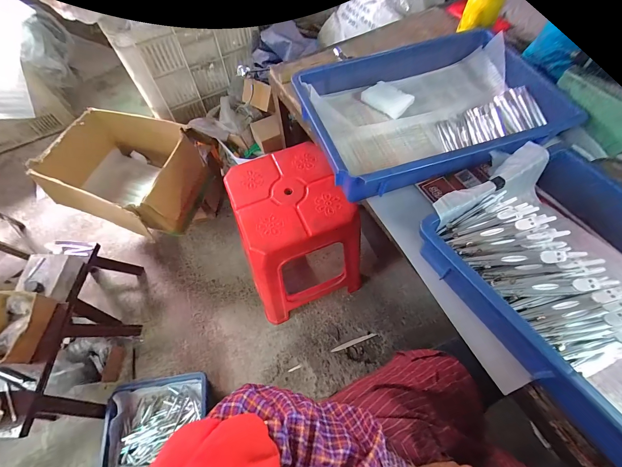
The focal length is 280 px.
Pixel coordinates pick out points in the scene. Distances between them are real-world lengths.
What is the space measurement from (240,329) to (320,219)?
54.1 cm

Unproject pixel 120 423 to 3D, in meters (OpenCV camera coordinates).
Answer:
(-0.539, 0.537, 0.801)

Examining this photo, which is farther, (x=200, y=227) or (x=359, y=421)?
(x=200, y=227)

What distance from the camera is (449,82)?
0.585m

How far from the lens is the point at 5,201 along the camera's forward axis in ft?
4.200

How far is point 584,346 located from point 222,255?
1012mm

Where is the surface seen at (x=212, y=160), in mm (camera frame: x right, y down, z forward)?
(-376, -280, 1088)

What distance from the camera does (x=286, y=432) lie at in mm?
280

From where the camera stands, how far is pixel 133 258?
106.2 cm

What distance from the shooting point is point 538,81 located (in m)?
0.485

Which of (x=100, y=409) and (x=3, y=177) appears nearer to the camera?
(x=100, y=409)

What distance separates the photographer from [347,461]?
29.3cm

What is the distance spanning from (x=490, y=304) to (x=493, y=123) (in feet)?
1.151

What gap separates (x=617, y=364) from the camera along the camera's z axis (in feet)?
1.115

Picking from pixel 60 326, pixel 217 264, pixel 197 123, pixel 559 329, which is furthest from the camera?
pixel 217 264

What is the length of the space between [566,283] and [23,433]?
1.015 m

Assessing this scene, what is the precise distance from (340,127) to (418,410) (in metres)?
0.475

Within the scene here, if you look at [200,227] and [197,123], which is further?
[200,227]

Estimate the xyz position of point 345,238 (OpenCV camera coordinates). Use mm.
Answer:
(85, 13, 690)

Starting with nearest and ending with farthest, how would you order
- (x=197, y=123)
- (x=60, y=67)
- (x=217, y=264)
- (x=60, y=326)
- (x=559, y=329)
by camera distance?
(x=559, y=329) → (x=60, y=326) → (x=197, y=123) → (x=217, y=264) → (x=60, y=67)

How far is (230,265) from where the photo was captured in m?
1.075

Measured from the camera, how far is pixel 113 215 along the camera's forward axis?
759 millimetres

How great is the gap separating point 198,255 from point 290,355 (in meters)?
0.503
